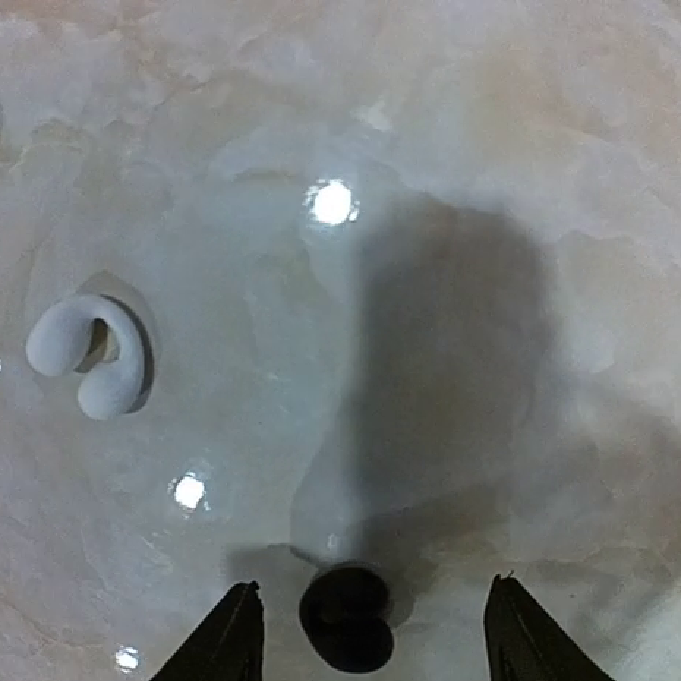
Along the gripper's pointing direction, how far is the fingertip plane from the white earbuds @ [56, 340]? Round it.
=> 2 centimetres
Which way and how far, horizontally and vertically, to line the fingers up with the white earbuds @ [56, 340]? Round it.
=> left 7 centimetres / up 5 centimetres
